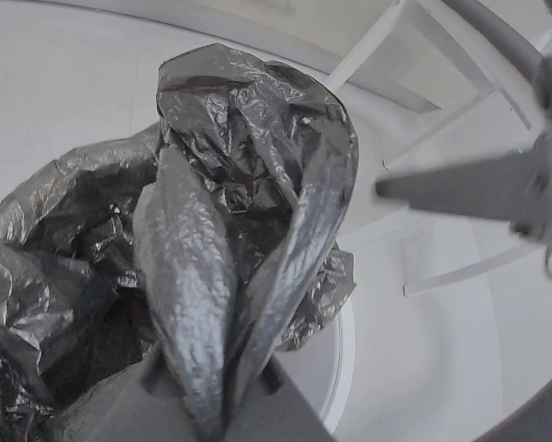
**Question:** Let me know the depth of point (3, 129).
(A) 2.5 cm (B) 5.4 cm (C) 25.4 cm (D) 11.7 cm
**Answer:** (C)

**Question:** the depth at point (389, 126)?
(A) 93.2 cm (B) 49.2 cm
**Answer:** (A)

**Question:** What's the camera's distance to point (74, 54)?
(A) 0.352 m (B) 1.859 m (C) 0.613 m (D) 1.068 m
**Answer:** (A)

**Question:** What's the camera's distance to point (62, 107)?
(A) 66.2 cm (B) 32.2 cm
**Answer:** (B)

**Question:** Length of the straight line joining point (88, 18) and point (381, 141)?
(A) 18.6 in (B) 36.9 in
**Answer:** (B)

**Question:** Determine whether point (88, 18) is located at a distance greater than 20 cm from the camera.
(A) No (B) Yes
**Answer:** (B)

